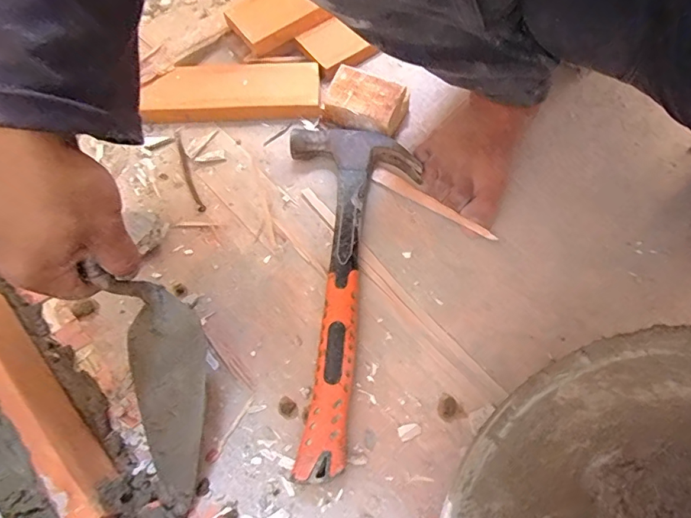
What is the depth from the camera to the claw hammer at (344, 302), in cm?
40.0
